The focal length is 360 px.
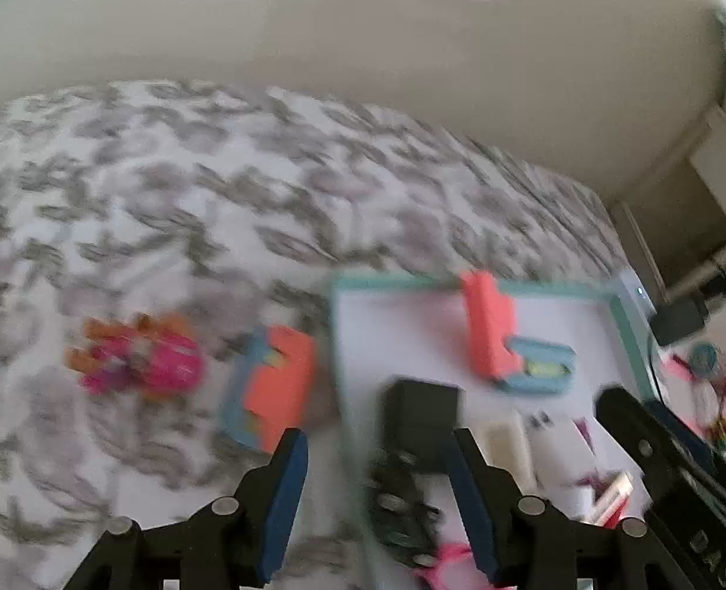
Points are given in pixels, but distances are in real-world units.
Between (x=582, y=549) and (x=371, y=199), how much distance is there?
28.3 centimetres

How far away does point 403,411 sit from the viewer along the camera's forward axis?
0.181 meters

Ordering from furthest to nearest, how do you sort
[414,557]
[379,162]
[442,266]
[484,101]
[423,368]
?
[484,101] > [379,162] > [442,266] > [423,368] > [414,557]

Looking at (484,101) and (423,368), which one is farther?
(484,101)

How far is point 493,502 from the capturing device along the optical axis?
0.072 meters

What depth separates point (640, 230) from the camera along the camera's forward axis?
1.541 feet

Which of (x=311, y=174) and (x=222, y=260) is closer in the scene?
(x=222, y=260)

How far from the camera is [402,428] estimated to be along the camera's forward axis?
176 mm

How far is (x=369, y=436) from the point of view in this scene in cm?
19.7

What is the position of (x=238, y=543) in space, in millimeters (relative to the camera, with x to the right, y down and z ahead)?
(-28, 53, 62)

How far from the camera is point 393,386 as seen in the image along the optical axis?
0.635 ft

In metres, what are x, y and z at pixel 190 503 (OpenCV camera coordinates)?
(-0.093, 0.106, 0.152)

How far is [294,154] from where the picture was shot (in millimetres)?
306

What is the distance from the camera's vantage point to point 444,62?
0.375m

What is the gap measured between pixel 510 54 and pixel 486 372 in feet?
1.292

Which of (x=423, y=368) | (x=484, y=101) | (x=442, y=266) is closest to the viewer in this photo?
(x=423, y=368)

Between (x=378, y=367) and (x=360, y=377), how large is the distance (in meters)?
0.013

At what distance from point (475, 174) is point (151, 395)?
0.366m

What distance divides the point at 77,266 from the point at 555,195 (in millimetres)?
512

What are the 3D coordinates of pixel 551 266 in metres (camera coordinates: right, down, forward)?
(0.185, -0.033, 0.324)

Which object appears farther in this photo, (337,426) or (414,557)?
(337,426)

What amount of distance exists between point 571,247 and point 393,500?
349 mm

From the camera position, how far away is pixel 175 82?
1.099 ft
